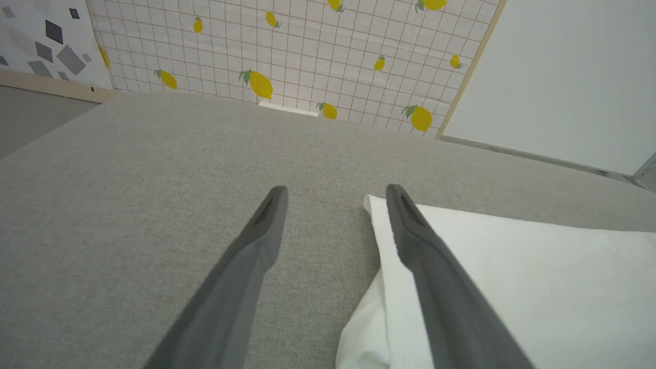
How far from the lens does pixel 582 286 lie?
219mm

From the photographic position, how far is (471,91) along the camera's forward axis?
103.0 centimetres

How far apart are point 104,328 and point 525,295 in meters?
0.304

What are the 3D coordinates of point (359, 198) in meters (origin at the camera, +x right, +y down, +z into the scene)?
(0.034, 0.023, 0.270)

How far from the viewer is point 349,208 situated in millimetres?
257

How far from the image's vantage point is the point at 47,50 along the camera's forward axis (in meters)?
0.871

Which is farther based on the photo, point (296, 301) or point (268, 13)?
point (268, 13)

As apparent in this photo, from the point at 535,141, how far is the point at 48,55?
2046 millimetres

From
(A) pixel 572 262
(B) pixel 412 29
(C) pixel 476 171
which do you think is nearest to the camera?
(A) pixel 572 262

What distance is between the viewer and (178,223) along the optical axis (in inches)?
8.24

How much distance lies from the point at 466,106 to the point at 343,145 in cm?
94.1

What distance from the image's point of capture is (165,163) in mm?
268

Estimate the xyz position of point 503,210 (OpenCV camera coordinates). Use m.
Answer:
(0.211, 0.041, 0.298)

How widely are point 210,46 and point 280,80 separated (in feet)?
0.823

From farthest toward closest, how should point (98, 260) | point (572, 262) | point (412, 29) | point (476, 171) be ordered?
point (412, 29)
point (476, 171)
point (572, 262)
point (98, 260)

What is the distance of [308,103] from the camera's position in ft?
3.065

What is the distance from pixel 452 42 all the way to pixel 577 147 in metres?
0.913

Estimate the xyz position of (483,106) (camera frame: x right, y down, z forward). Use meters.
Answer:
(0.668, -0.300, 1.064)

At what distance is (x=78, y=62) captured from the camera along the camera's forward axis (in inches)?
35.06

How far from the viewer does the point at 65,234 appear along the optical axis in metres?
0.184

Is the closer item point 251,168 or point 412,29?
point 251,168

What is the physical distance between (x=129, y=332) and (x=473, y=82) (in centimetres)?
121.4

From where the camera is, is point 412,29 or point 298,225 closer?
point 298,225
